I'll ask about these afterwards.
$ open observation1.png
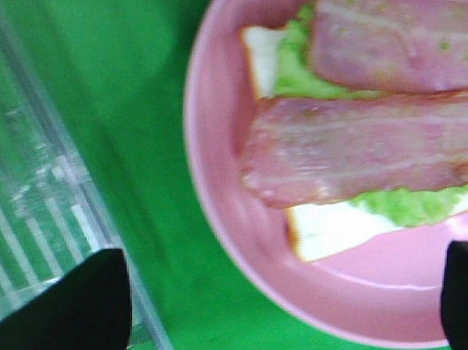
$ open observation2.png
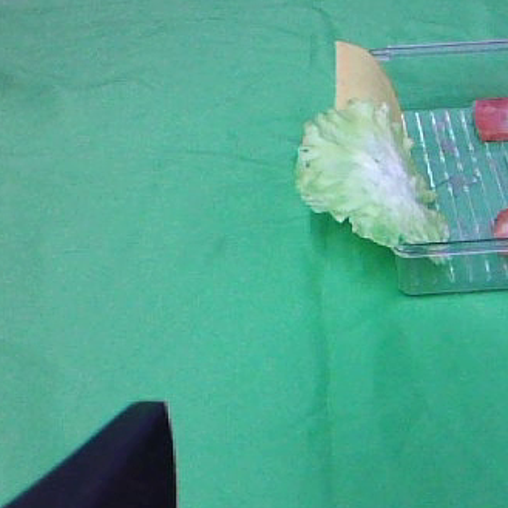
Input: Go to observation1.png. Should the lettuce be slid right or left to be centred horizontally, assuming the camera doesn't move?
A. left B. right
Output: A
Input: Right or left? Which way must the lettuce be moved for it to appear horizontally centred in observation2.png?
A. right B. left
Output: B
